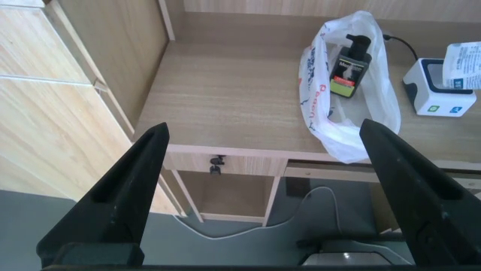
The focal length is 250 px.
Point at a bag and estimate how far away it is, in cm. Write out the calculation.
Pixel: (373, 105)
Opposite edges: (299, 99), (388, 79)
Size in the image = sqrt((388 - 299)^2 + (99 - 79)^2) = 91 px
True size: about 17.0 cm
Depth = focal length * true size / size in the image = 250 * 17.0 / 91 = 46.7 cm
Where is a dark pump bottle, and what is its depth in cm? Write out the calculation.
Pixel: (353, 61)
Opposite edges: (339, 94), (363, 36)
Size in the image = sqrt((363 - 339)^2 + (94 - 36)^2) = 63 px
True size: about 12.8 cm
Depth = focal length * true size / size in the image = 250 * 12.8 / 63 = 50.8 cm
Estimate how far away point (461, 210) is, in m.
0.076
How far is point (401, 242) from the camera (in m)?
1.063
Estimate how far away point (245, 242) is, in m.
1.058
